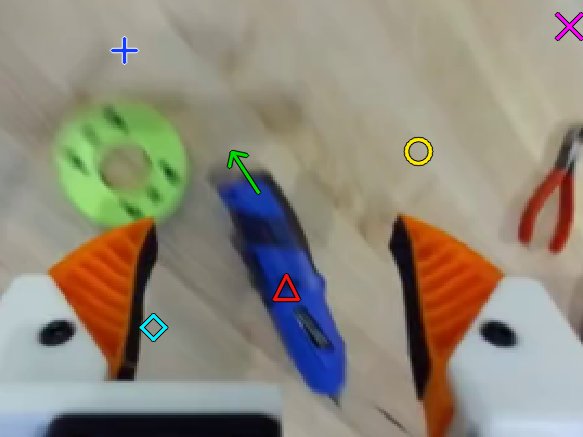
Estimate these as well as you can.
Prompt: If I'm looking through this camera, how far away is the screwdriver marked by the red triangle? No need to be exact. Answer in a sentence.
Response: The screwdriver marked by the red triangle lies at roughly 378 mm from the camera.

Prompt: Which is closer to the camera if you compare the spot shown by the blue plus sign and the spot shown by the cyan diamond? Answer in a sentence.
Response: When the spot shown by the blue plus sign and the spot shown by the cyan diamond are compared by distance to the camera, the closer is the spot shown by the blue plus sign.

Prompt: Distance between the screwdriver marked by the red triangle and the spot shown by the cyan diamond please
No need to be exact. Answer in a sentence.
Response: A string stretched from the screwdriver marked by the red triangle to the spot shown by the cyan diamond would measure 116 mm.

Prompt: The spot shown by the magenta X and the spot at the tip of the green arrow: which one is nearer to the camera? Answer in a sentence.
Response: From the camera's viewpoint, the closer of the spot shown by the magenta X and the spot at the tip of the green arrow is the spot at the tip of the green arrow.

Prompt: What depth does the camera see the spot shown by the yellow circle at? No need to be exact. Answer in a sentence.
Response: The camera's distance to the spot shown by the yellow circle comes out to 439 mm.

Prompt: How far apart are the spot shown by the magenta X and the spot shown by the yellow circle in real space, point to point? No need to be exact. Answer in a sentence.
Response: The estimated distance from the spot shown by the yellow circle to the spot shown by the magenta X is 196 mm.

